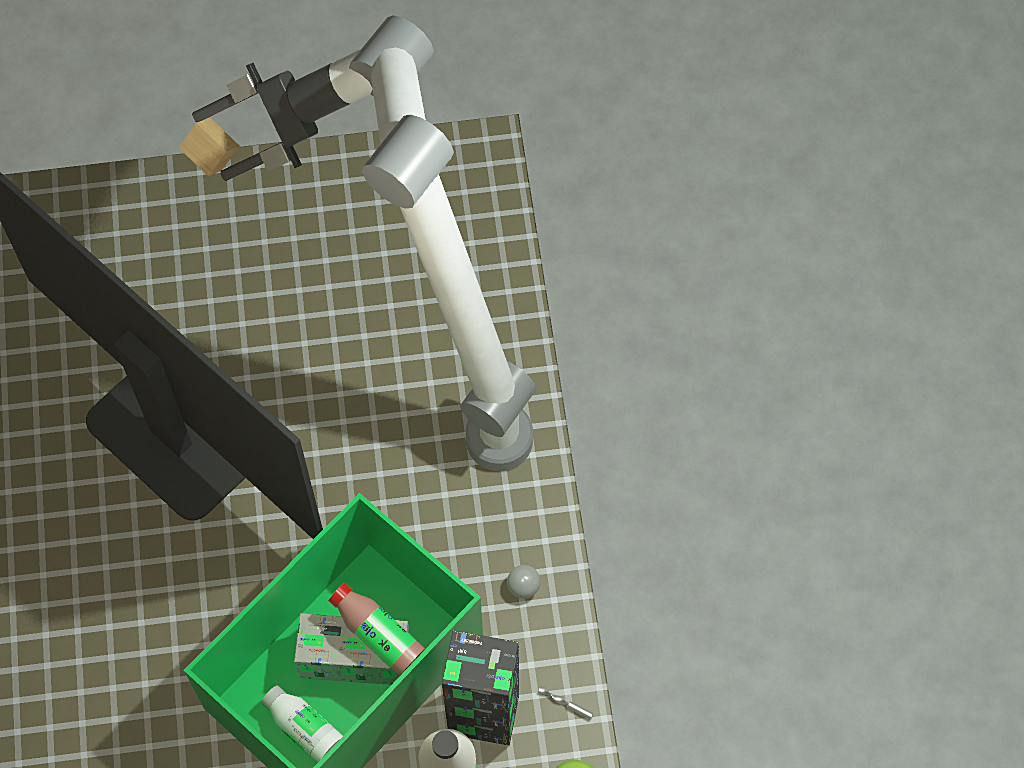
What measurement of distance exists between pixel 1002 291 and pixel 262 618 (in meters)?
1.863

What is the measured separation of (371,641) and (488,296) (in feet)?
1.824

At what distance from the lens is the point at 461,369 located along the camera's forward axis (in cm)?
281.2

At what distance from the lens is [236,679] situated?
2634mm

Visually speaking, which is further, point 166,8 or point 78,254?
point 166,8

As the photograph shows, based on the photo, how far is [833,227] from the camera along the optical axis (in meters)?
3.951

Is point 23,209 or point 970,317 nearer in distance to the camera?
point 23,209

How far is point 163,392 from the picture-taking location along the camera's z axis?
258.3 centimetres

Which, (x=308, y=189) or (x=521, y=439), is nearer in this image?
(x=521, y=439)

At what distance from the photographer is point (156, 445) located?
275.9 centimetres

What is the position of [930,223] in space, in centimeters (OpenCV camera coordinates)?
(78.9, -30.3, 395.3)

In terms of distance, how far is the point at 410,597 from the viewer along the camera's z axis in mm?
2679

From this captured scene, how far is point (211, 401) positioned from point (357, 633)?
0.333 metres

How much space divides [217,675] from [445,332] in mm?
572

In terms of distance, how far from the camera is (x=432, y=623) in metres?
2.665

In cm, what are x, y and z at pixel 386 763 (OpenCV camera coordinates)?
(-15.5, 47.0, 259.5)

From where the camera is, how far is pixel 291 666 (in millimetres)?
2643

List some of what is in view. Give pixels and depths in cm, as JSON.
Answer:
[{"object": "box", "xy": [481, 686], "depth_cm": 239.8}, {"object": "ball", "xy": [523, 581], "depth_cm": 264.6}]
